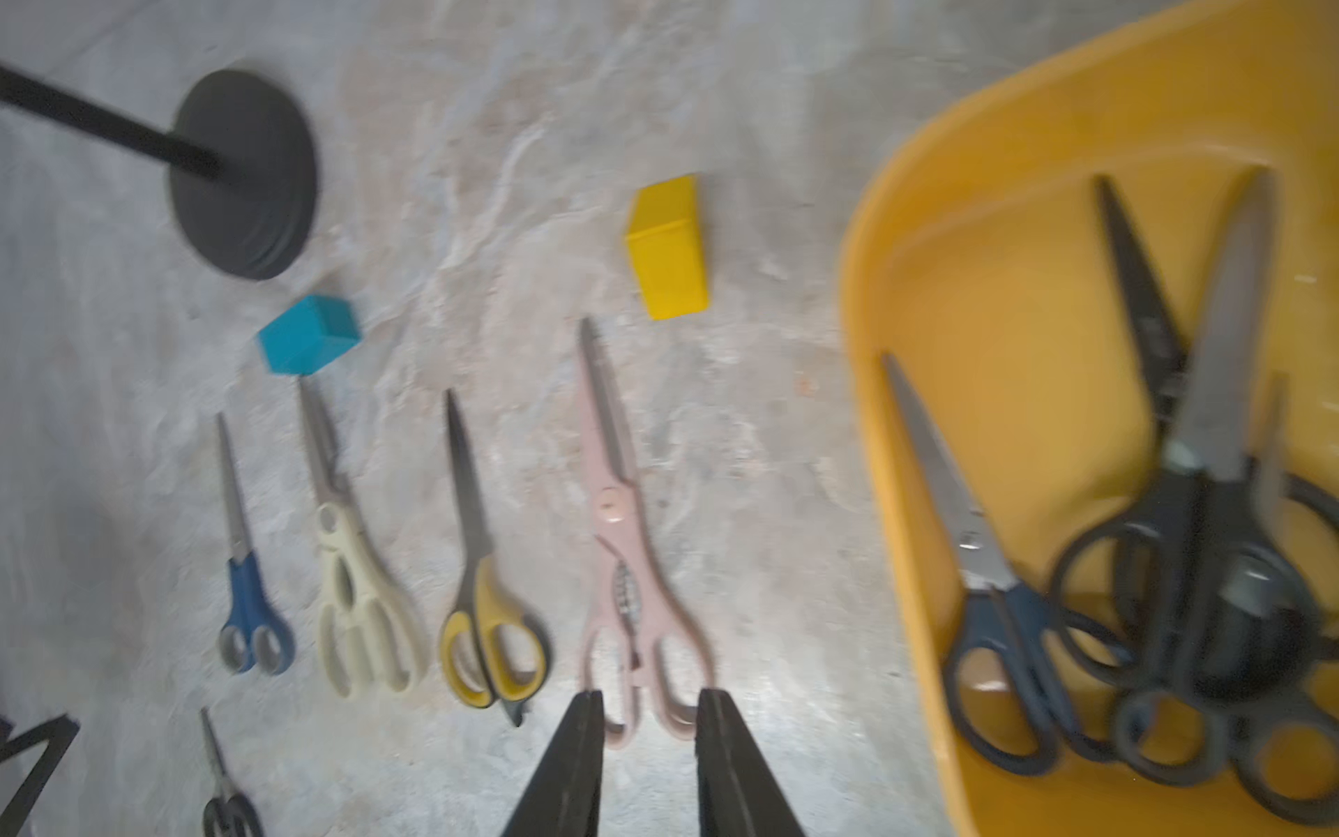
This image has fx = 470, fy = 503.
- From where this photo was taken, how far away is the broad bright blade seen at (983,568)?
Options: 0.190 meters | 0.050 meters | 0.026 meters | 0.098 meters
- 0.190 meters
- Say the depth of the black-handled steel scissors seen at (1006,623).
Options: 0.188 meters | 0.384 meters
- 0.188 meters
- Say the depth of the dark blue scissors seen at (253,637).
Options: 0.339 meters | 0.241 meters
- 0.339 meters
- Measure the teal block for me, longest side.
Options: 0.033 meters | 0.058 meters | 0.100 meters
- 0.058 meters
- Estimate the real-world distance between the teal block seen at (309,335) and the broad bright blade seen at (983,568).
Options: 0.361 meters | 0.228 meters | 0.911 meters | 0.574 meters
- 0.361 meters
